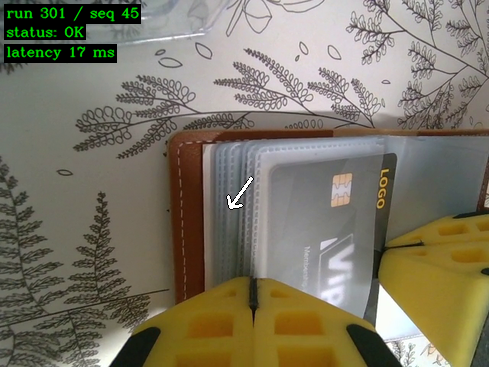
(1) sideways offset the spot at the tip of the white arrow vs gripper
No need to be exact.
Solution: 7 mm left.
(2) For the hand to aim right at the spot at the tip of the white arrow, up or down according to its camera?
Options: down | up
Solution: up
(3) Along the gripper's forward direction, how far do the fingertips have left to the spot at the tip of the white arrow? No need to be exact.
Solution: 5 mm.
